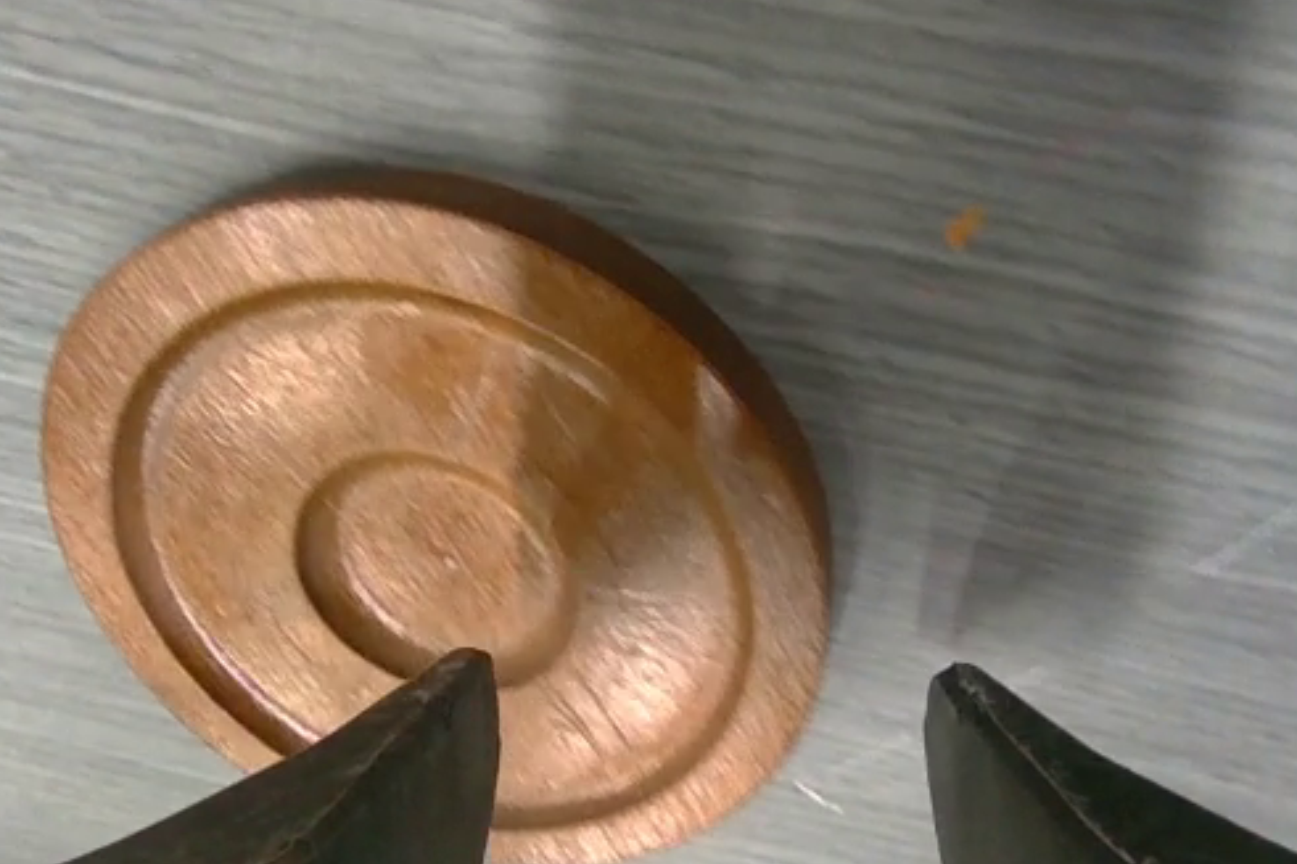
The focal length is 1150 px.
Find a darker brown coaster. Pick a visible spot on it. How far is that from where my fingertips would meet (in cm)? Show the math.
Where the fingertips would meet: pixel (708, 684), depth ≈ 14.9 cm
Darker brown coaster: pixel (421, 439), depth ≈ 14.6 cm
Forward = object depth − fingertip depth = 14.6 − 14.9 = -0.3 cm
Right of the fingertips ≈ -3.7 cm
Down from the fingertips ≈ -3.2 cm
Straight-line distance = √(forward² + right² + down²) = √((-0.3)² + (-3.7)² + (-3.2)²) = 4.9 cm
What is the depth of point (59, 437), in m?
0.15
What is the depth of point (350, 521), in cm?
15.7
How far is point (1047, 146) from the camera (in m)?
0.12
